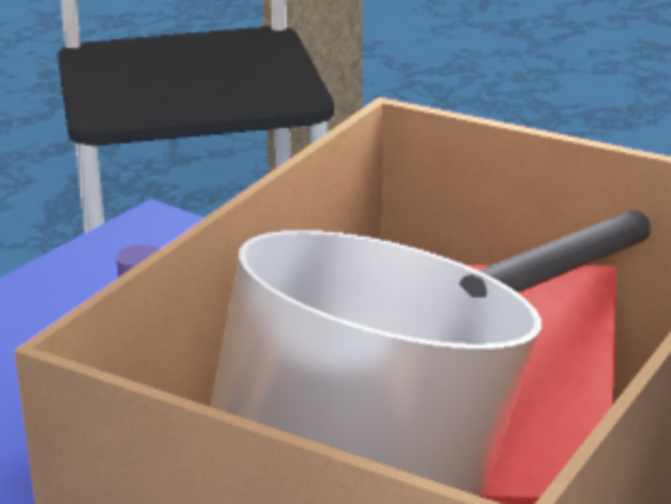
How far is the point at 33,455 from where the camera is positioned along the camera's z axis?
0.836 m

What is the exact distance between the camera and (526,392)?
0.947m

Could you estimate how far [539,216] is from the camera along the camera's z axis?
42.34 inches

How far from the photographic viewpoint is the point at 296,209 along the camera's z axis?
1.029m

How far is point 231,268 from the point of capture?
972mm

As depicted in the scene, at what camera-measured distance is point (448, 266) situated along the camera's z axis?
92.1cm

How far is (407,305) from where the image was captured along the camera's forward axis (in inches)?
36.77

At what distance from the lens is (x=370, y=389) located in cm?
77.6

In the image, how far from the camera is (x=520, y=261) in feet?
3.064
